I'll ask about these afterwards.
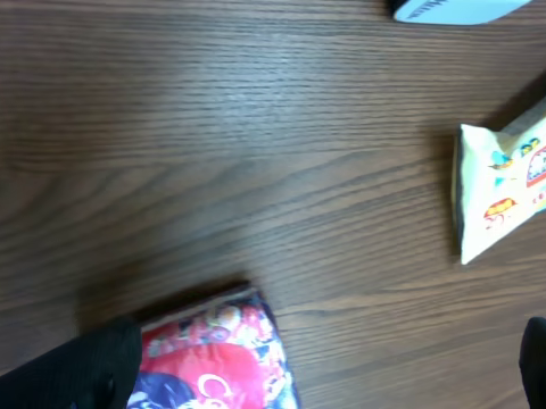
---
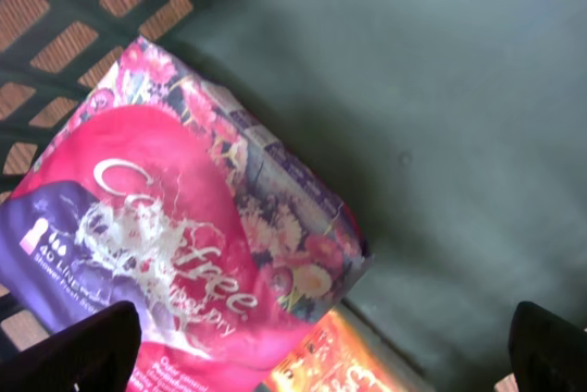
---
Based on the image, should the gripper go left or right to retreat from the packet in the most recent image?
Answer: Right
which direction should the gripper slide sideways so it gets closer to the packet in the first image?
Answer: Right
